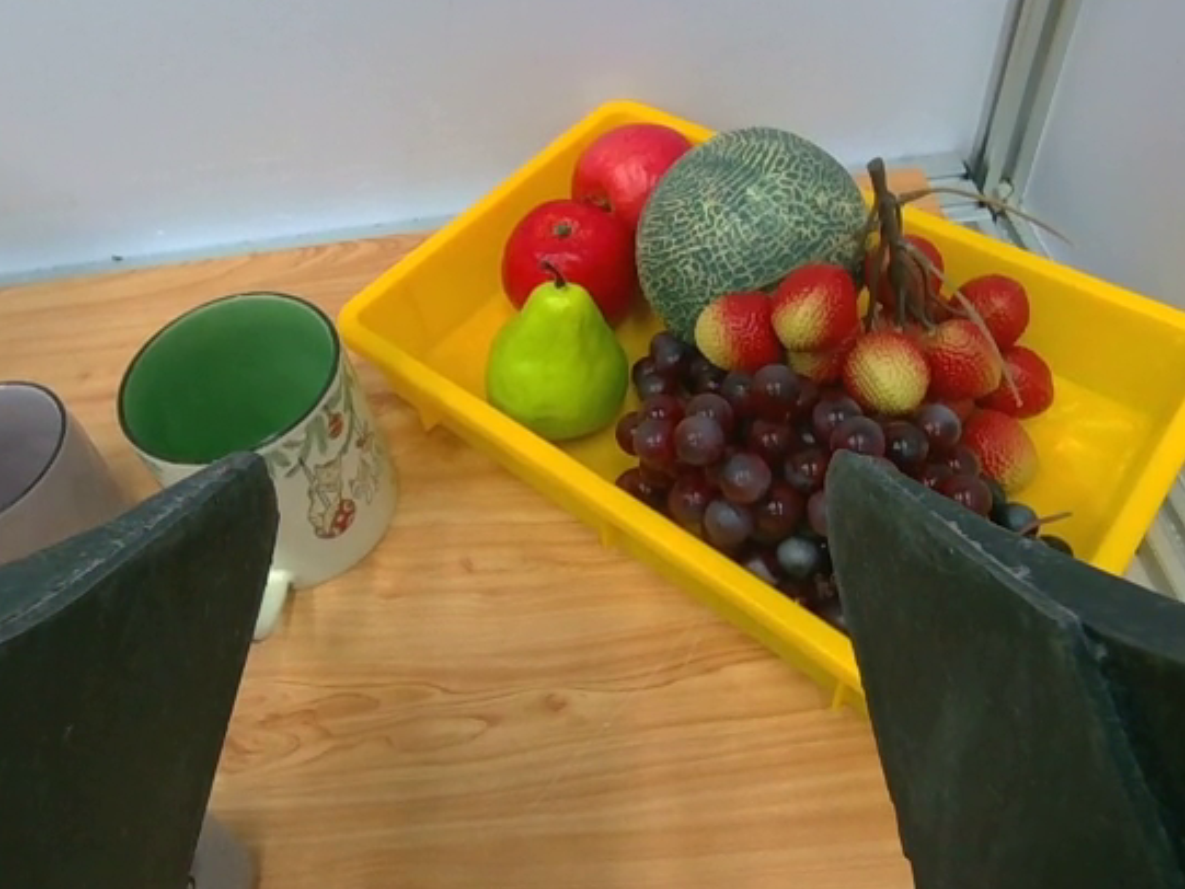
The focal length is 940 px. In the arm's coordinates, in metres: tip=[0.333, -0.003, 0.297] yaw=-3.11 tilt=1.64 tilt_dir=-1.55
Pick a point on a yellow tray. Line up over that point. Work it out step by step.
Yellow tray: pixel (458, 283)
Spot straight below the gripper: below the picture
Error right in the picture ≈ -0.080 m
Error up in the picture ≈ 0.327 m
Picture right, in the arm's axes = (cos(yaw), sin(yaw)) = (cos(-3.11), sin(-3.11)) = (-1.000, -0.032)
Picture up, in the arm's axes = (-sin(yaw), cos(yaw)) = (0.032, -1.000)
Move = error right * picture right + error up * picture up = -0.080 * (-1.000, -0.032) + 0.327 * (0.032, -1.000) = (0.090, -0.324) m
Goal = tip + move = (0.333, -0.003) + (0.090, -0.324) = (0.423, -0.327) m
Length of the move = sqrt(0.090^2 + (-0.324)^2) = 0.336 m
Lined up already (within 0.02 m)? 0.336 >= 0.02, so no
